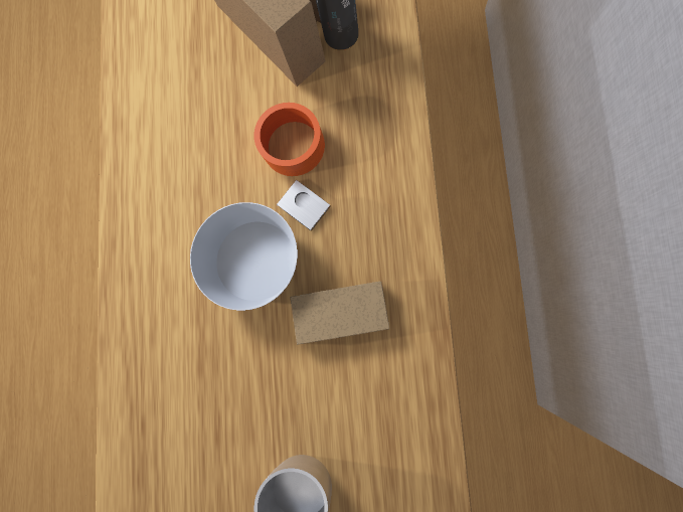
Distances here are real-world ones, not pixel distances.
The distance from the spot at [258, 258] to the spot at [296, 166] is 14.0 cm.
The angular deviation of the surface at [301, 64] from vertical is 0 deg.
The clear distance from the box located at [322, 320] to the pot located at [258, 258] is 1.2 cm.
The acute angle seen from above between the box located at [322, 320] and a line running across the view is 9 deg.
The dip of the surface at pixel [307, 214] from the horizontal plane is 0 deg.
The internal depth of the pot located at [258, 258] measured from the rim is 5.9 cm.
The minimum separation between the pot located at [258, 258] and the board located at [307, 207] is 2.3 cm.
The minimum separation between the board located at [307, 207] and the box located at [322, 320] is 9.0 cm.
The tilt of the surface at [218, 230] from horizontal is 77 deg.
